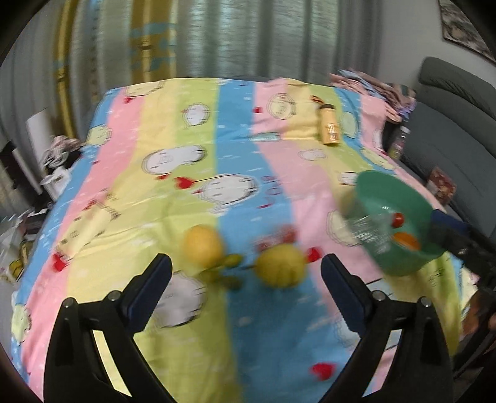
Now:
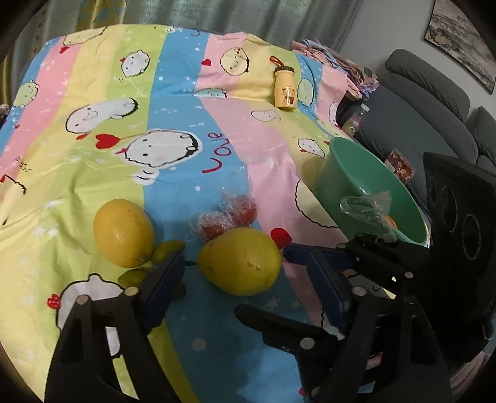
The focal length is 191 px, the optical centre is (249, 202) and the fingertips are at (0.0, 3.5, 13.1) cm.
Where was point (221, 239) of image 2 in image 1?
[269, 250]
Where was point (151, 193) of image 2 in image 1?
[223, 222]
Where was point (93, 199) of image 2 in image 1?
[180, 224]
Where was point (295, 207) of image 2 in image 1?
[327, 231]
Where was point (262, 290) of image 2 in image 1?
[290, 284]
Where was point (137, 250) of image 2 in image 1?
[214, 256]
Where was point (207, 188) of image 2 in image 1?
[262, 219]
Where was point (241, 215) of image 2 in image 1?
[286, 237]
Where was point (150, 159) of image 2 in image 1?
[221, 198]
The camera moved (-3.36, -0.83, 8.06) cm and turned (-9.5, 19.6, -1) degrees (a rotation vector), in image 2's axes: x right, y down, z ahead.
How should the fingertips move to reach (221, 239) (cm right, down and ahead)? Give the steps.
In image 1: (269, 250)
Lens distortion: small
Corrected for the turn = (269, 250) rotated by (9.5, -19.6, 1) degrees = (202, 218)
Parallax in y = 218 − 239 = -21 px
Pixels from centre = 218 − 202 = 16 px
Depth = (focal length × move down − pixels from centre × move ahead) ÷ parallax = (191 × (-0.83) − 16 × 8.06) ÷ (-21) = (-158.53 − 128.96) ÷ (-21) = -287.49 ÷ (-21) = 13.7 cm
Right of the camera = (x − centre x) × depth ÷ focal length = (221 − 249) × 13.7 ÷ 191 = -2.0 cm
Down from the camera = (y − centre y) × depth ÷ focal length = (239 − 202) × 13.7 ÷ 191 = 2.7 cm
Offset = (right, down, depth) − fingertips = (-2.0, 2.7, 13.7) − (0.0, 3.5, 13.1) = (-2.0, -0.8, 0.6) cm
Is that point where the fingertips would close? maybe
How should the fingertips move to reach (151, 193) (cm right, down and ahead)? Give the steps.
In image 1: (223, 222)
Lens distortion: small
Corrected for the turn = (223, 222) rotated by (9.5, -19.6, 1) degrees = (150, 189)
Parallax in y = 189 − 193 = -4 px, too small to triangulate
Estimated depth ≈ 17.3 cm
Right of the camera ≈ -9.7 cm
Down from the camera ≈ -0.9 cm
Offset = (right, down, depth) − fingertips = (-9.7, -0.9, 17.3) − (0.0, 3.5, 13.1) = (-9.7, -4.4, 4.2) cm
Is that point where the fingertips would close? no
